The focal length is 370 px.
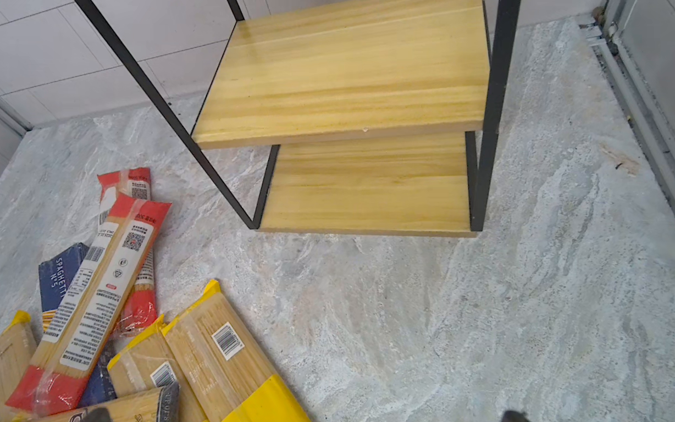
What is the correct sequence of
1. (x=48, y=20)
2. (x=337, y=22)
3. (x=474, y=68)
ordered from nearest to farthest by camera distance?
(x=474, y=68) < (x=337, y=22) < (x=48, y=20)

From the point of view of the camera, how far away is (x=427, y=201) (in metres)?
0.488

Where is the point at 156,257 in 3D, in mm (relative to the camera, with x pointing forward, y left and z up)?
(542, 278, -67)

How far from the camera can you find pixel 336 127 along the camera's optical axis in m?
0.346

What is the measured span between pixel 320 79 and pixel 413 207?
199 mm

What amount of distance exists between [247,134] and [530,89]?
416 millimetres

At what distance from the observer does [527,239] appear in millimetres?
442

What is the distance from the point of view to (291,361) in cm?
42.5

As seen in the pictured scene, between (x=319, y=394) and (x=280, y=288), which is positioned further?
(x=280, y=288)

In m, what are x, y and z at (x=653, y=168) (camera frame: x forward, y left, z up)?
(0.459, -0.364, 0.045)

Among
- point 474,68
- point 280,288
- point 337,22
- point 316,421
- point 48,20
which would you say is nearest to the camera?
point 474,68

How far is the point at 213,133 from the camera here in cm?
38.0

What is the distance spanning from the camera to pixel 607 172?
18.11 inches

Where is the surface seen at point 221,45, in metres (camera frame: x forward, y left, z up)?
(0.688, 0.224, 0.292)

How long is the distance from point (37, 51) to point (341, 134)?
2.446 feet

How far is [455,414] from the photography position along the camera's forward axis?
36.6 centimetres

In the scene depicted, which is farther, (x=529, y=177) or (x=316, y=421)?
(x=529, y=177)

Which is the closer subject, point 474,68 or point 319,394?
point 474,68

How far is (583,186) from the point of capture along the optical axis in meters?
0.460

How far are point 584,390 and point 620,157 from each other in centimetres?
26.1

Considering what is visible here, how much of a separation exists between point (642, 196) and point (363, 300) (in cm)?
32.7

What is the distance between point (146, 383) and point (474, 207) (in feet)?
1.385

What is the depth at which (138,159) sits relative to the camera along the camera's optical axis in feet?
2.169
